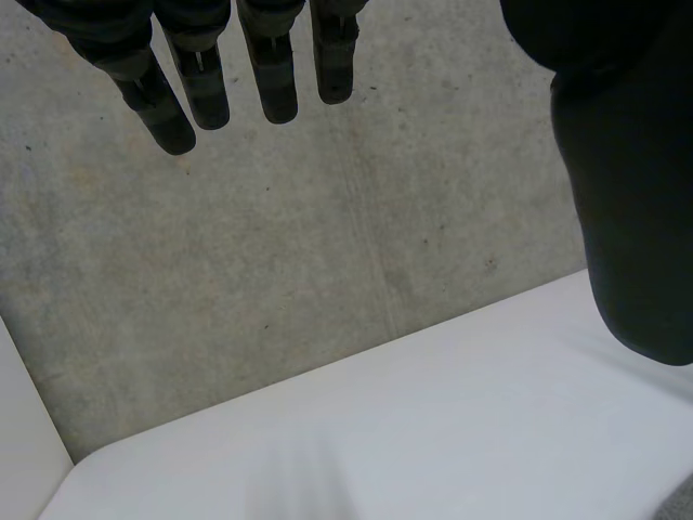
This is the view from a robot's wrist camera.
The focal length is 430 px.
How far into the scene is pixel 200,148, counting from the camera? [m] 0.652
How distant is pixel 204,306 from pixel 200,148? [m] 0.249
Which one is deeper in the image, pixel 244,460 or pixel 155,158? pixel 155,158
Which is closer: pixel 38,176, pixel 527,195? pixel 38,176
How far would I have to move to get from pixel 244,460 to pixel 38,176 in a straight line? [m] 0.502
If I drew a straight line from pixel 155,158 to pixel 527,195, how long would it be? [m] 0.640
